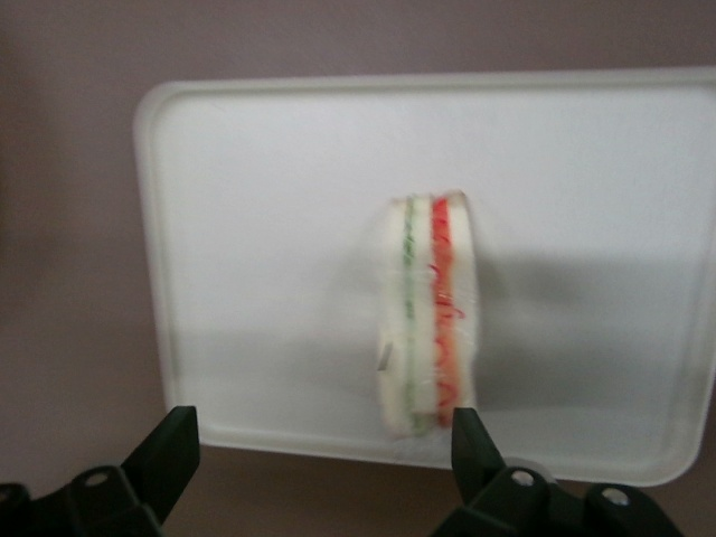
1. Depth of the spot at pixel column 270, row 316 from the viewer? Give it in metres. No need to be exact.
Approximately 0.32 metres
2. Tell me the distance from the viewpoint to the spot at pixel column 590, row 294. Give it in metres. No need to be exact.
Approximately 0.28 metres
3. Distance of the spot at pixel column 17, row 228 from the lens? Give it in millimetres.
Approximately 335 millimetres
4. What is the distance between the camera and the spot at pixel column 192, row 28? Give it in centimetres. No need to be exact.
Approximately 28 centimetres
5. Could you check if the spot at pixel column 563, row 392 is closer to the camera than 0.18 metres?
No
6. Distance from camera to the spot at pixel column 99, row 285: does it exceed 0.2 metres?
Yes
